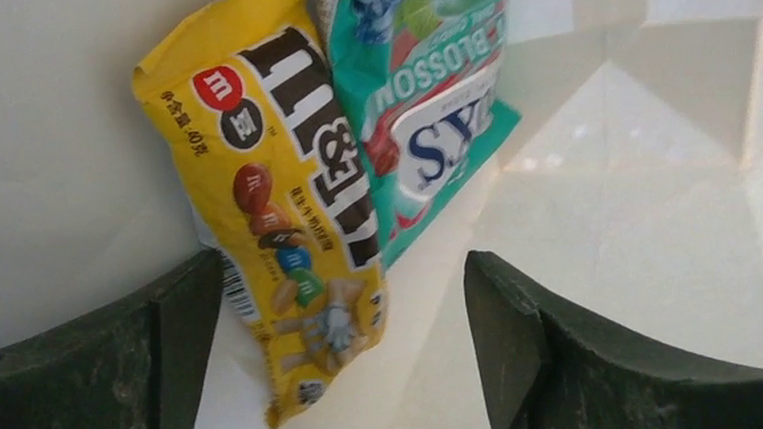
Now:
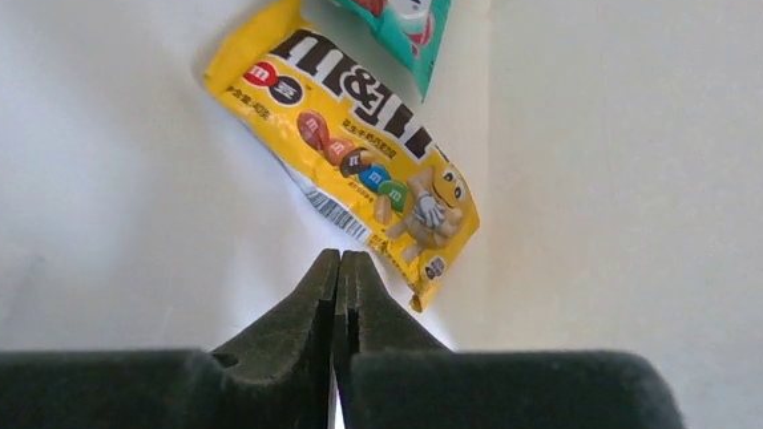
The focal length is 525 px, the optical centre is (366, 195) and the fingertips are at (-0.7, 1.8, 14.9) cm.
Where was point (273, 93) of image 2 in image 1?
[224, 123]
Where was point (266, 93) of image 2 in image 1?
[215, 120]
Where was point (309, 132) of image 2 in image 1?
[245, 190]
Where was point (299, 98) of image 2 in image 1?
[254, 143]
